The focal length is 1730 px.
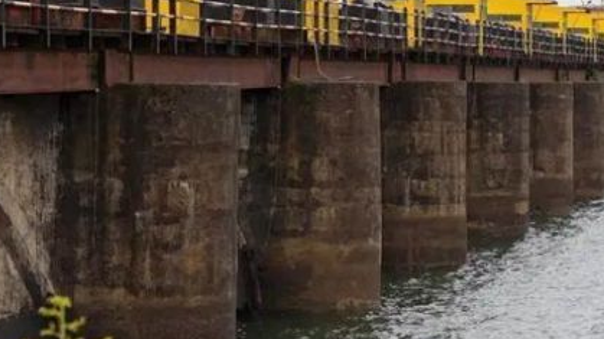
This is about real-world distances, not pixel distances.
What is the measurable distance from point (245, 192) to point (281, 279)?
6.36 ft

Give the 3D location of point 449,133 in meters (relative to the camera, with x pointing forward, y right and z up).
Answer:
(44.59, 3.80, 0.93)

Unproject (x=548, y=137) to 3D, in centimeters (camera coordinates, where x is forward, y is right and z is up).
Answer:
(6259, 898, 114)

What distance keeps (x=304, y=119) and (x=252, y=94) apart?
1620mm

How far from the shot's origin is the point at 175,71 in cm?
3022

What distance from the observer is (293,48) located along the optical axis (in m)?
36.8

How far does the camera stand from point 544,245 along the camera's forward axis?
53.0 m

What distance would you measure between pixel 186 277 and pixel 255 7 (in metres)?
8.04

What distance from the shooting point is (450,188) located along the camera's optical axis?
4436 cm

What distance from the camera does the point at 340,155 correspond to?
35.9m

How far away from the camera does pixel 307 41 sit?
124ft

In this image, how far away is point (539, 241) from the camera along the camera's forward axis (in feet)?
178

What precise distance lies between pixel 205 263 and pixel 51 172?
283 cm

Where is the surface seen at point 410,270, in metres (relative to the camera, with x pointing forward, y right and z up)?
(44.05, 2.75, -2.57)

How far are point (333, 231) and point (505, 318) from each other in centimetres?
483

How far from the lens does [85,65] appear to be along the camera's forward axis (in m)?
27.0

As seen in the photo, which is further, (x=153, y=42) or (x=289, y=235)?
(x=289, y=235)

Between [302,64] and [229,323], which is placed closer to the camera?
[229,323]

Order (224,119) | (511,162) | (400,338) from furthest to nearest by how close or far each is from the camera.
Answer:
(511,162) > (400,338) > (224,119)

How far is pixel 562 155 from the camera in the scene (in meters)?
62.8

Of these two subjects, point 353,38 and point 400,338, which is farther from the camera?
point 353,38

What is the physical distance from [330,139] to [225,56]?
3.82 metres

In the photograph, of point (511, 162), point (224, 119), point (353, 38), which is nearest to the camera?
point (224, 119)
